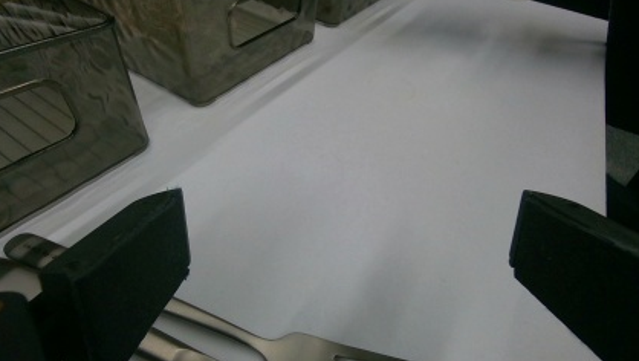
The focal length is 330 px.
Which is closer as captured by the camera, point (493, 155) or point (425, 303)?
point (425, 303)

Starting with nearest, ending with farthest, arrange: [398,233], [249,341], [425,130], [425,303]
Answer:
[249,341], [425,303], [398,233], [425,130]

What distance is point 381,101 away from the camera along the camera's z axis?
26.8cm

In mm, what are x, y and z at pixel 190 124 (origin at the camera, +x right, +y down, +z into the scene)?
(-88, -38, 226)

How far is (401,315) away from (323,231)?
0.057 metres

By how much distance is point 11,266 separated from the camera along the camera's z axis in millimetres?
146

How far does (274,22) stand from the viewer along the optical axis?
0.332 meters

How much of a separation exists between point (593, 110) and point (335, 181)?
0.260m

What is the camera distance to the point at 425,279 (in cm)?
16.8

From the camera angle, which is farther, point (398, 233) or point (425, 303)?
point (398, 233)

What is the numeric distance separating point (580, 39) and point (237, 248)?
47.2 centimetres

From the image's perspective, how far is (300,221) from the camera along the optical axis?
18.4 cm

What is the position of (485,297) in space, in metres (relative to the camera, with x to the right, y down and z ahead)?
(0.083, 0.059, 0.165)

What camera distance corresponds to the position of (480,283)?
170 mm

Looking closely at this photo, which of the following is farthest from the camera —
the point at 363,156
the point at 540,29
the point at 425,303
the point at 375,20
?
the point at 540,29

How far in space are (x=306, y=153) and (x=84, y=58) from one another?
0.414 feet

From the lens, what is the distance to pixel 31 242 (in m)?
0.156

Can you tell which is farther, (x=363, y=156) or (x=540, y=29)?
(x=540, y=29)

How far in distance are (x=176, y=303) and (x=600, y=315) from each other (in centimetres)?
14.6

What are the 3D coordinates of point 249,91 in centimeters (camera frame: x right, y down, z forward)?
(-5.4, -7.0, 25.8)

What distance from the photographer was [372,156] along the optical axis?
0.736ft

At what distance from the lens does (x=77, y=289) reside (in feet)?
0.172

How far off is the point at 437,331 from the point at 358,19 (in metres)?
0.330
